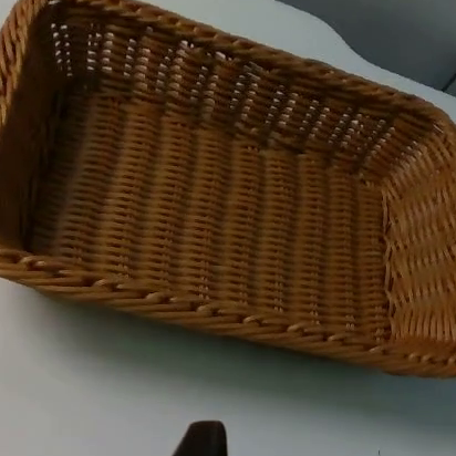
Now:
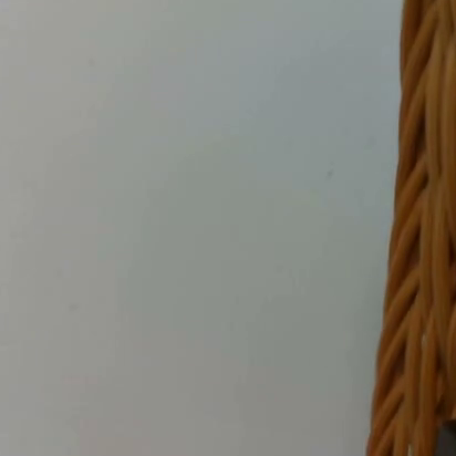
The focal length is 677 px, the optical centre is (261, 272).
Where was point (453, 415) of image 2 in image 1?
moved
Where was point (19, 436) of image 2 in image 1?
out of view
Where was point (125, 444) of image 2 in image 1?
out of view
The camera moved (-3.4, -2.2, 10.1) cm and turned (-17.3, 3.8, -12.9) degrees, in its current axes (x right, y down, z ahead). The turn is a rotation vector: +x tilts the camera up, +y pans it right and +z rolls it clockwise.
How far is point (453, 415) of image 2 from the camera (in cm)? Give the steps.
Same point in image 1: it moved, so can't triangulate
Estimated depth ≈ 11.8 cm
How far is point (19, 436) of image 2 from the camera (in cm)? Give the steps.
Same point in image 1: out of view, so can't triangulate
Estimated depth ≈ 24.4 cm
